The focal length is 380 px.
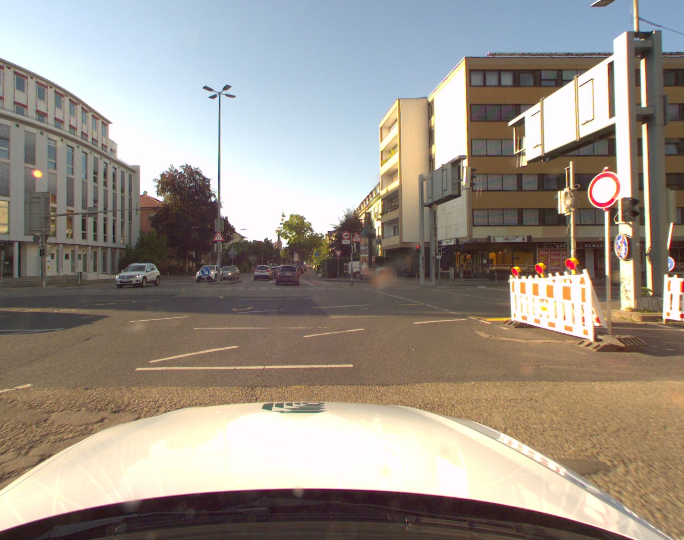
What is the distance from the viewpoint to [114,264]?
51.2m

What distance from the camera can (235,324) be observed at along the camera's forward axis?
28.0ft

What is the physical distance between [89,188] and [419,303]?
1776 inches

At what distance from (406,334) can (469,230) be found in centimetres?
2642

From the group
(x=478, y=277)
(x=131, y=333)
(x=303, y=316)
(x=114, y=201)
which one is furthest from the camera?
(x=114, y=201)

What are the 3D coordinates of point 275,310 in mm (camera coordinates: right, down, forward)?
(-2022, 1179, 11200)

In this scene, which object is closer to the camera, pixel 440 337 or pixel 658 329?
pixel 440 337

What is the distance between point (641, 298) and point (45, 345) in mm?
13225

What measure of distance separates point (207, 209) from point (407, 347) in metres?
55.5

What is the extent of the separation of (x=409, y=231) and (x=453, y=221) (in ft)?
17.9

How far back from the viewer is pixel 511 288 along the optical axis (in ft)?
31.0

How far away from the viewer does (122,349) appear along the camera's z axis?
596 centimetres

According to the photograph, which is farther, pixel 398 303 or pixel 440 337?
pixel 398 303

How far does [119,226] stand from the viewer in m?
49.9

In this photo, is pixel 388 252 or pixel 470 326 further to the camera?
pixel 388 252

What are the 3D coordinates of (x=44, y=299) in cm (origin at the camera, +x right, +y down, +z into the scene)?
(-1228, 125, 1427)

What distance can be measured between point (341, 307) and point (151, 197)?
222ft

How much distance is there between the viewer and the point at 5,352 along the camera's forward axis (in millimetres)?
5502

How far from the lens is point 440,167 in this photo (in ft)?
74.7

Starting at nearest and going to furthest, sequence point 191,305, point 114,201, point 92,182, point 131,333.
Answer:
point 131,333 → point 191,305 → point 92,182 → point 114,201

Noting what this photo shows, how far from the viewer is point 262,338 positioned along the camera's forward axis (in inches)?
279

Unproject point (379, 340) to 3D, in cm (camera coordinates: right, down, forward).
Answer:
(62, 125, 709)

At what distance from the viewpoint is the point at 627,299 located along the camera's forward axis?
10.7 metres
